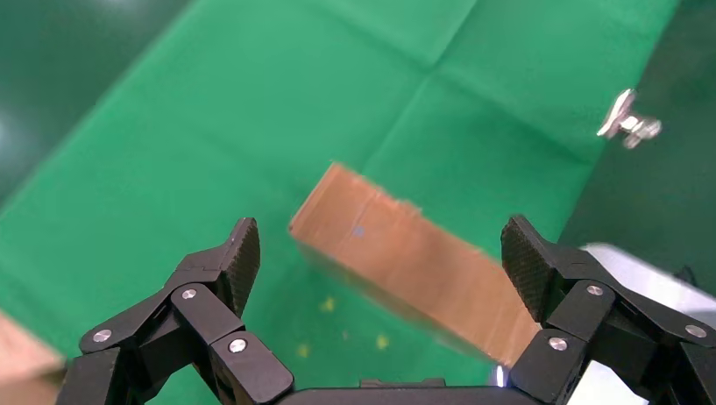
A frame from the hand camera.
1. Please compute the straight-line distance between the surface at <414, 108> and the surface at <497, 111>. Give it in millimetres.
about 115 millimetres
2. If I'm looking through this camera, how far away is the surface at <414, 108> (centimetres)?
about 50.8 centimetres
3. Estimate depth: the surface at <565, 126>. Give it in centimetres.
about 52.5 centimetres
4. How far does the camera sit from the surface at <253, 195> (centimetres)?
about 45.5 centimetres
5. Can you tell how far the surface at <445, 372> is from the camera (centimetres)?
about 42.9 centimetres
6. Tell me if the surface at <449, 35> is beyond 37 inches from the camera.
nope
